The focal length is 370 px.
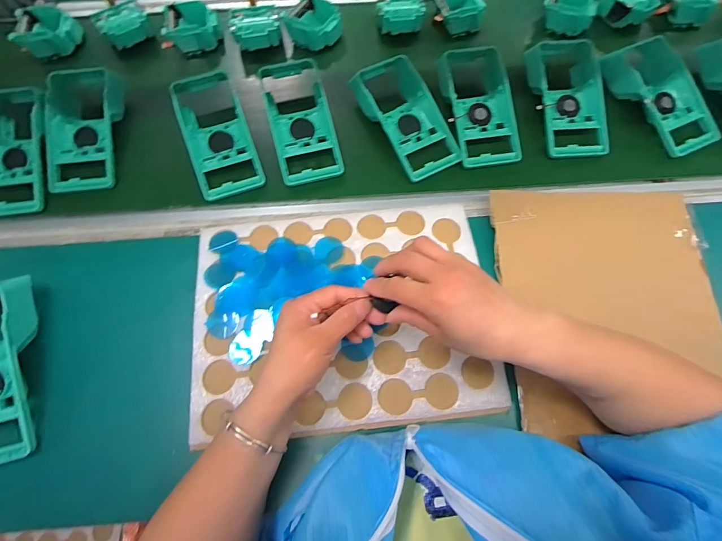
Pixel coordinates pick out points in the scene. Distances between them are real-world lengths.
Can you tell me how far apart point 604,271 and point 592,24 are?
493mm

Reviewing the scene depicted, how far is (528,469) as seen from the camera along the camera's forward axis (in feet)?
0.880

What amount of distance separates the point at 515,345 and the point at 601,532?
0.118 m

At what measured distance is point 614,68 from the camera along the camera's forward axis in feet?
1.804

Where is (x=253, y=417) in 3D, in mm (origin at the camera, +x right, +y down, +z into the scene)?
(-87, 118, 295)

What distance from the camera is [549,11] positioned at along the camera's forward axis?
0.601 m

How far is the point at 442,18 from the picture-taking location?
0.623 metres

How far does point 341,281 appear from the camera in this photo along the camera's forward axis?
420mm

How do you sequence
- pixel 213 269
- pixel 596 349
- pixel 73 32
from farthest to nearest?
pixel 73 32
pixel 213 269
pixel 596 349

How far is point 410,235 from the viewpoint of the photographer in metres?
0.449

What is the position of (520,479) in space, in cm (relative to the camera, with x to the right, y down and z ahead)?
(11.3, 14.8, 26.0)

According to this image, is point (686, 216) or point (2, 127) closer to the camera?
point (686, 216)

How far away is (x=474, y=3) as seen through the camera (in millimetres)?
616

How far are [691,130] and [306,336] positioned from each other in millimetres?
656

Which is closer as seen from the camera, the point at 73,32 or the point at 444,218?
the point at 444,218

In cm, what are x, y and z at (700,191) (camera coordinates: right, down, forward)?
(47.0, -10.9, 50.8)

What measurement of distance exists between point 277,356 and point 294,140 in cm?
32.7

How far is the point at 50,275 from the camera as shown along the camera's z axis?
1.458ft

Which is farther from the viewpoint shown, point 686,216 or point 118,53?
point 118,53

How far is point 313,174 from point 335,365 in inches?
10.18

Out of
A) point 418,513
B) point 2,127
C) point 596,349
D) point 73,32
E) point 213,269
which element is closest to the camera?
point 418,513

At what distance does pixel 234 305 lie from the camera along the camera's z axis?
41.1 cm

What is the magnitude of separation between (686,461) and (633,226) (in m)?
0.280
